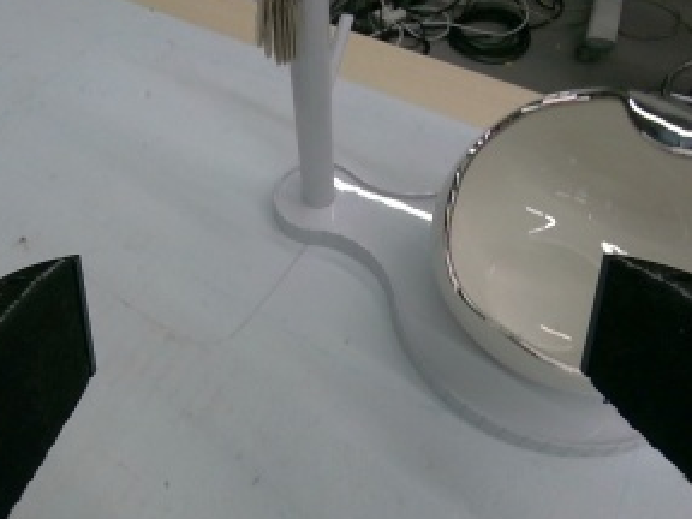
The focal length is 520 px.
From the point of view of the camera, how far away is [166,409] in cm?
27.2

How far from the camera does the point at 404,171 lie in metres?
0.361

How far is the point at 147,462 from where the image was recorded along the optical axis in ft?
0.844

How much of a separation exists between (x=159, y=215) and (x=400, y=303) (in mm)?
171

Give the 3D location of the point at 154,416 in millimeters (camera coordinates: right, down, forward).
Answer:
(-102, 84, 269)

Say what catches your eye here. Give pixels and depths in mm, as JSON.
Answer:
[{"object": "shiny round chrome-rimmed bowl", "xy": [606, 239], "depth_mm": 288}]

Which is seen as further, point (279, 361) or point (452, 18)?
point (452, 18)

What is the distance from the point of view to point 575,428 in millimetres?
264

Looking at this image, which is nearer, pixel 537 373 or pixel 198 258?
pixel 537 373

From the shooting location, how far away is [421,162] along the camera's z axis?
367 mm

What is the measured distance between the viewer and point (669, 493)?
0.863 feet

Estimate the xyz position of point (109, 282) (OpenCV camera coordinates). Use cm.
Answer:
(-14.8, 1.4, 31.2)

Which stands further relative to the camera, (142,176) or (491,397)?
(142,176)

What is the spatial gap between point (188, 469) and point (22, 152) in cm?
27.7

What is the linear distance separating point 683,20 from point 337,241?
164.9cm

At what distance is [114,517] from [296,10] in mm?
247

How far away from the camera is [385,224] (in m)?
0.321

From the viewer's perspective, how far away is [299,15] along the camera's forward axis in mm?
220
